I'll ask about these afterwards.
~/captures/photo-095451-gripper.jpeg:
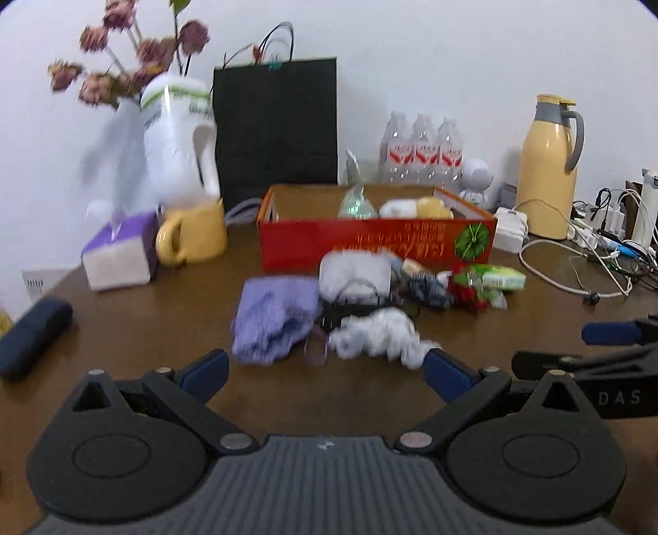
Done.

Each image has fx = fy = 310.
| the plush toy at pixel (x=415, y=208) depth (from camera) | 52 centimeters |
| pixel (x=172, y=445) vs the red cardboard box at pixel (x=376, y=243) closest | pixel (x=172, y=445) |
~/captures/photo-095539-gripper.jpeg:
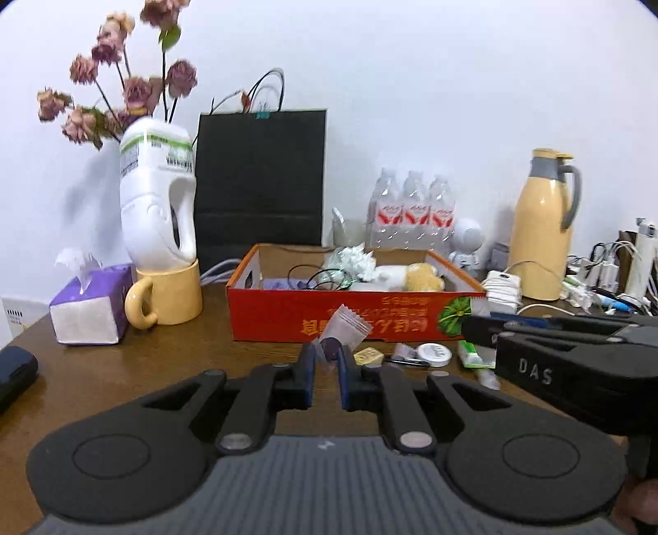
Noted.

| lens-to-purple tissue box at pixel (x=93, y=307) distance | 29 centimeters |
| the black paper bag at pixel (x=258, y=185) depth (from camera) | 55 centimeters |
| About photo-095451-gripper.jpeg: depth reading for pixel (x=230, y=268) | 41 centimeters |
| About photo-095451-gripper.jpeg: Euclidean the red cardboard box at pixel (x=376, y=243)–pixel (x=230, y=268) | 20 centimeters |
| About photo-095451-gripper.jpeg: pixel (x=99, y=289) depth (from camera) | 35 centimeters |
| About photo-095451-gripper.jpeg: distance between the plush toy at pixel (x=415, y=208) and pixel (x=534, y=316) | 29 centimeters |
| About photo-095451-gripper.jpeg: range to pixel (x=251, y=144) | 56 centimeters |
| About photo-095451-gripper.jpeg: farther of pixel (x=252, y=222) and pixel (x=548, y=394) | pixel (x=252, y=222) |
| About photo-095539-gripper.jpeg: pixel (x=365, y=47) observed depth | 55 centimeters |
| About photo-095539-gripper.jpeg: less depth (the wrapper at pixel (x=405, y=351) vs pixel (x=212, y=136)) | the wrapper at pixel (x=405, y=351) |
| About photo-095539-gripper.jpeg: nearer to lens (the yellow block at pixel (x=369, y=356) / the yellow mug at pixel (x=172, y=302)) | the yellow block |
